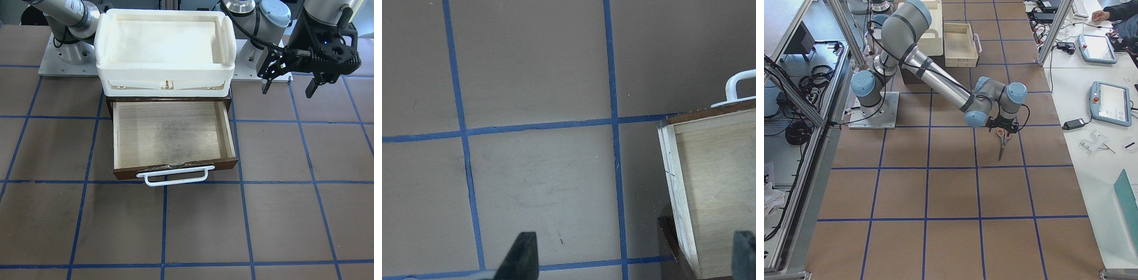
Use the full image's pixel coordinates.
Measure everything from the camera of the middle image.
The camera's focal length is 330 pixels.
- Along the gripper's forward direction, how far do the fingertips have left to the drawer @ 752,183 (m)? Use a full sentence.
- To be level with the drawer @ 752,183, the gripper must still advance 0.249 metres.
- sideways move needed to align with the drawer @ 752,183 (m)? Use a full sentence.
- The lateral offset of the drawer @ 752,183 from the gripper fingertips is 0.159 metres to the right.
